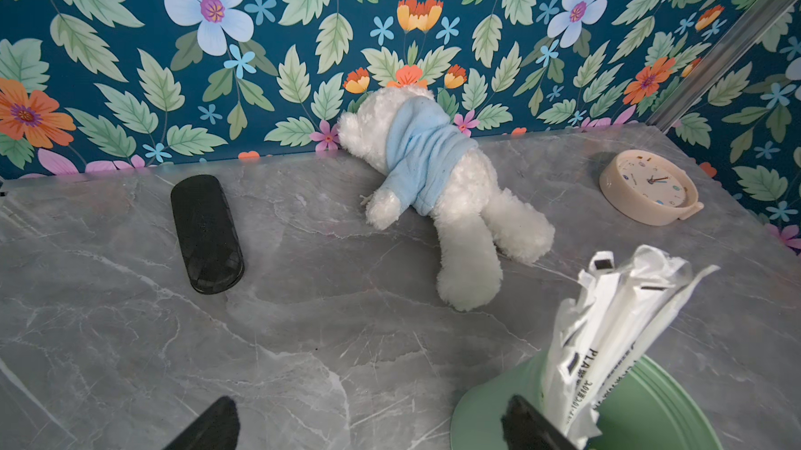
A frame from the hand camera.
If the gripper moved sideways into the white plush bear, which side of the gripper, left or right, would lead into the contact, as the camera sees it? right
Which half of the photo should I crop off to remove the black oblong case at pixel (x=206, y=234), left or right? left
